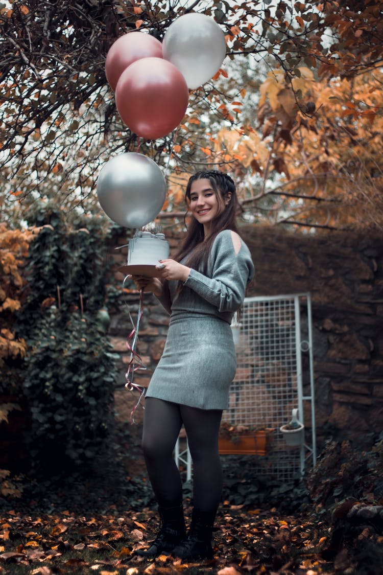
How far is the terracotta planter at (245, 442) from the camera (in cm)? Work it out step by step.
Endpoints: (218, 442), (267, 442)
Real size ≈ 34.3 cm
Size in the image = 267 − 218 = 49 px
Focal length ≈ 590 px
Depth = focal length × real size / size in the image = 590 × 34.3 / 49 = 413.0 cm
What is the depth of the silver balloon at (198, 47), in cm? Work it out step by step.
Endpoints: (173, 21), (215, 75)
Real size ≈ 25.8 cm
Size in the image = √((215 − 173)² + (75 − 21)²) = 68 px
Depth = focal length × real size / size in the image = 590 × 25.8 / 68 = 223.9 cm
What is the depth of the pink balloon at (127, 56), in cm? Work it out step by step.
Endpoints: (107, 81), (161, 42)
Real size ≈ 25.0 cm
Size in the image = √((161 − 107)² + (81 − 42)²) = 67 px
Depth = focal length × real size / size in the image = 590 × 25.0 / 67 = 220.1 cm
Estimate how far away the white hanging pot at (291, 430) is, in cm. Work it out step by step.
Endpoints: (291, 411), (303, 444)
Real size ≈ 23.4 cm
Size in the image = √((303 − 291)² + (444 − 411)²) = 35 px
Depth = focal length × real size / size in the image = 590 × 23.4 / 35 = 394.5 cm
